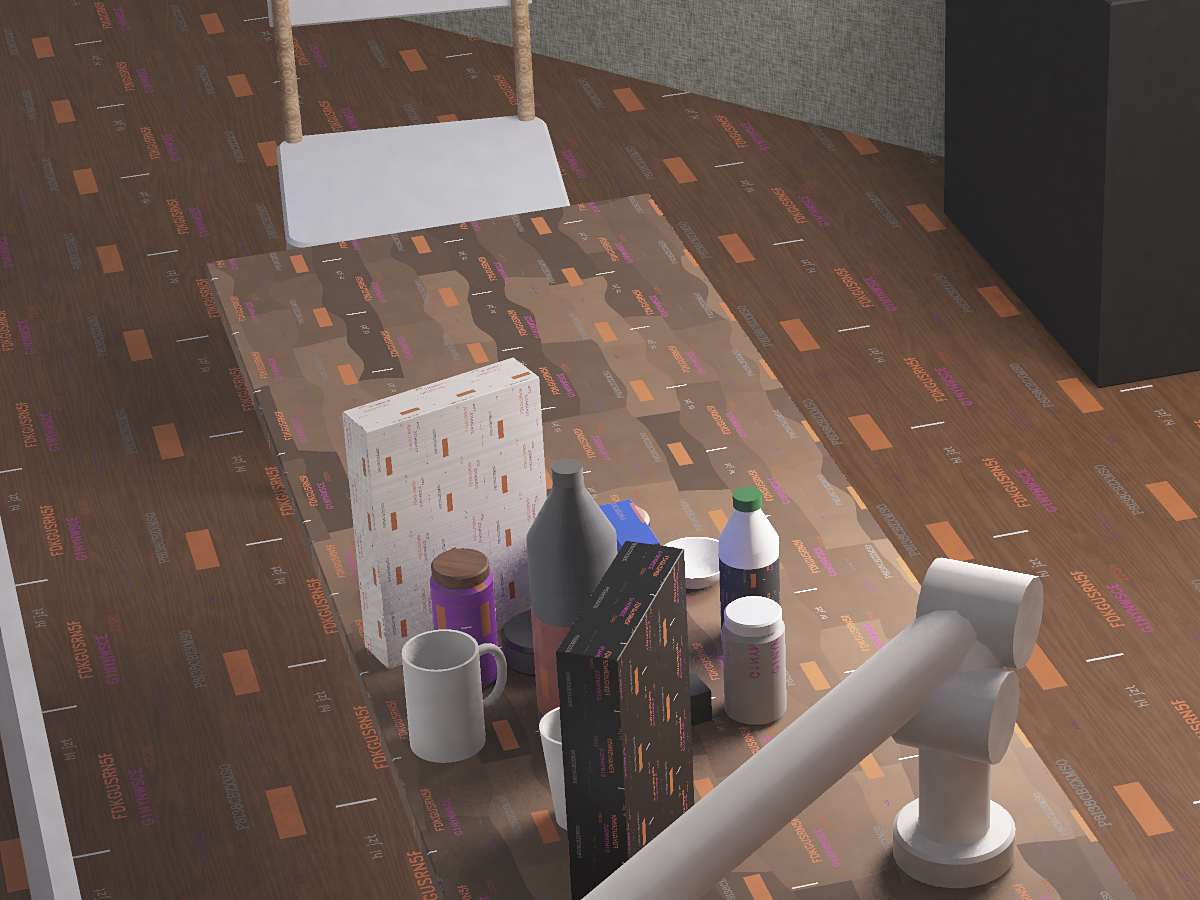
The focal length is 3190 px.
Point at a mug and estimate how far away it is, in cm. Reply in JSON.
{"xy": [447, 694], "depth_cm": 315.0}
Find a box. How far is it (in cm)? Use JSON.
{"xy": [443, 494], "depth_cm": 328.5}
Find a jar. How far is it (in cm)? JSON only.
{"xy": [466, 600], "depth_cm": 324.0}
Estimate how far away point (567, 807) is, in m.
2.904
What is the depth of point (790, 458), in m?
3.692
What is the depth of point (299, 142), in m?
5.166
